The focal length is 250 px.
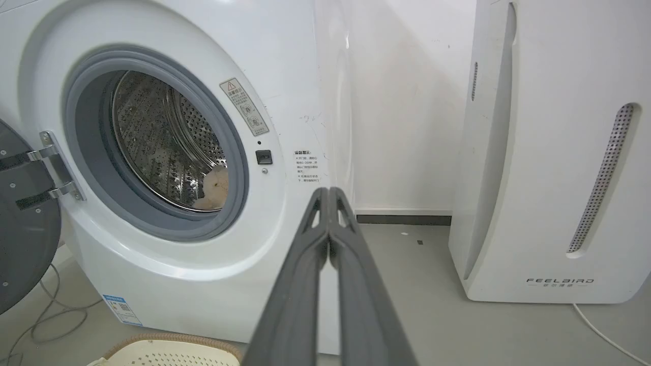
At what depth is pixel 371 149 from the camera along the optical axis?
84.4 centimetres

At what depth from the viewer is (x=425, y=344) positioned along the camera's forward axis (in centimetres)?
56.8

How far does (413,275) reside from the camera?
74.5 centimetres

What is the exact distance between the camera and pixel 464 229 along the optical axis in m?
0.634

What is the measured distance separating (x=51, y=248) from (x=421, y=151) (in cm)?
94.2

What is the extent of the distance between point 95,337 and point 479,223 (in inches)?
40.75

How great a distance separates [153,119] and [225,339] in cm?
55.1

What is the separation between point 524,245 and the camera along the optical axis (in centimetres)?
52.0

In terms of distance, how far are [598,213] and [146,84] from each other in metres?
0.951

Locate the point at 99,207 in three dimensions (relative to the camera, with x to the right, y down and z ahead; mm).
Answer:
(-444, 53, 483)

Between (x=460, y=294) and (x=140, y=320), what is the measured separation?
84.2 centimetres

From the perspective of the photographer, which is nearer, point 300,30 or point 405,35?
point 300,30

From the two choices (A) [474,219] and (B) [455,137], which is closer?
(A) [474,219]

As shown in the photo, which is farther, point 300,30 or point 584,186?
point 584,186

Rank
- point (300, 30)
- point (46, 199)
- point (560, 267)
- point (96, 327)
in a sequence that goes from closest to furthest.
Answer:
1. point (300, 30)
2. point (46, 199)
3. point (560, 267)
4. point (96, 327)

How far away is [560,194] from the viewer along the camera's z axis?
17.80 inches

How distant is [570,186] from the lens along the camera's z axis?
442 mm

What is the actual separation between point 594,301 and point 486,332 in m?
0.282

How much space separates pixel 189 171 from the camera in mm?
678

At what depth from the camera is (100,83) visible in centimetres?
39.9

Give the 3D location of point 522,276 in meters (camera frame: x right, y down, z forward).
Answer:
(0.457, 0.222, 0.565)

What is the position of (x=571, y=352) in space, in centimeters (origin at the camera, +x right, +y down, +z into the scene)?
(53.9, 37.5, 50.9)

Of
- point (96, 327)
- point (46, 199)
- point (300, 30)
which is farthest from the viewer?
point (96, 327)
